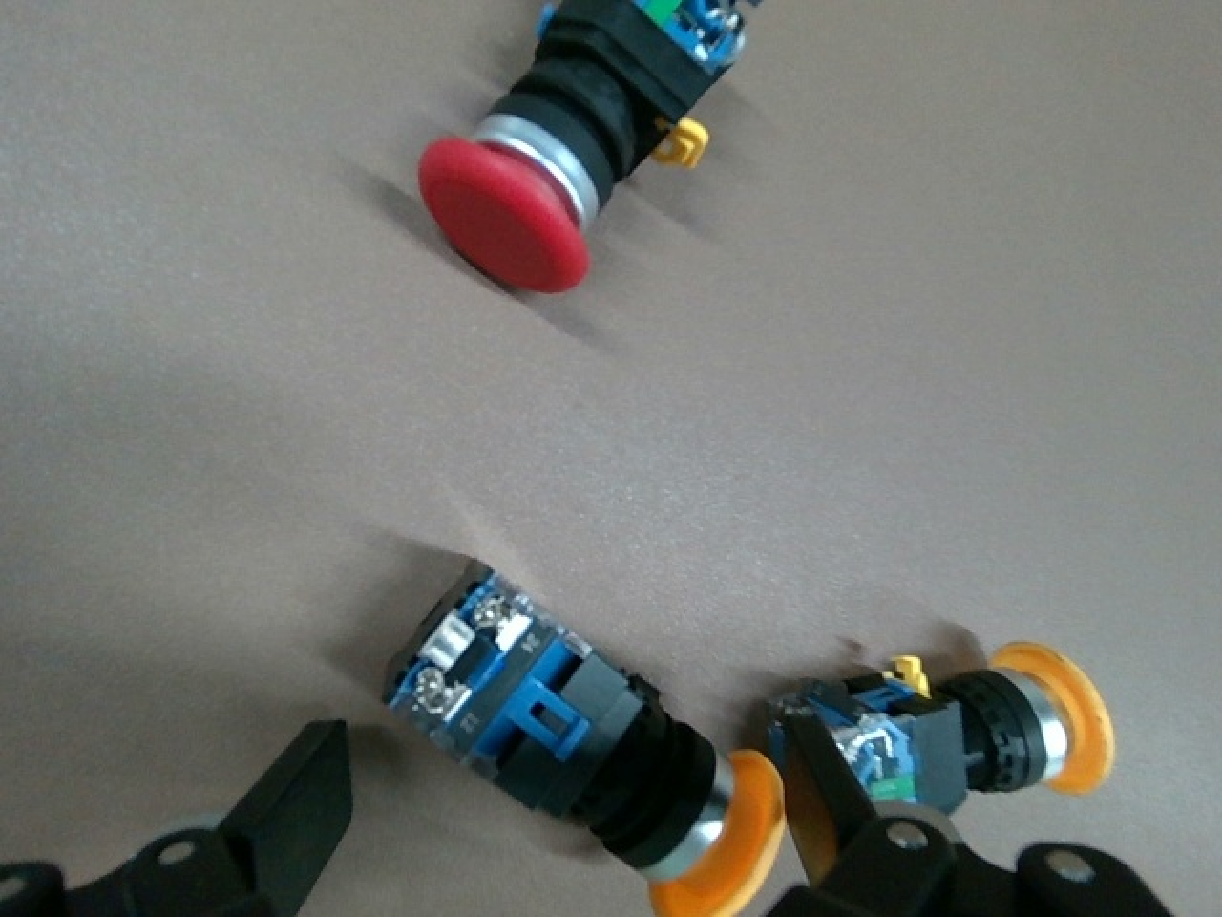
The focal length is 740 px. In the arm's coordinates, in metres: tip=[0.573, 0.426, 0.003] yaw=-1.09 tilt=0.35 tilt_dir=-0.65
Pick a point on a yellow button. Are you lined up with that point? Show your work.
Yellow button: at (554, 723)
Going straight down, the gripper lands at: (566, 730)
Error right in the picture: about -0.011 m
Error up in the picture: about 0.012 m
Picture right, in the arm's axes = (cos(yaw), sin(yaw)) = (cos(-1.09), sin(-1.09)) = (0.462, -0.887)
Picture up, in the arm's axes = (-sin(yaw), cos(yaw)) = (0.887, 0.462)
Move = error right * picture right + error up * picture up = -0.011 * (0.462, -0.887) + 0.012 * (0.887, 0.462) = (0.006, 0.015) m
Target = tip + move = (0.573, 0.426) + (0.006, 0.015) = (0.579, 0.441) m
Length of the move = sqrt(0.006^2 + 0.015^2) = 0.016 m
Lined up (within 0.02 m)? 0.016 < 0.02, so yes
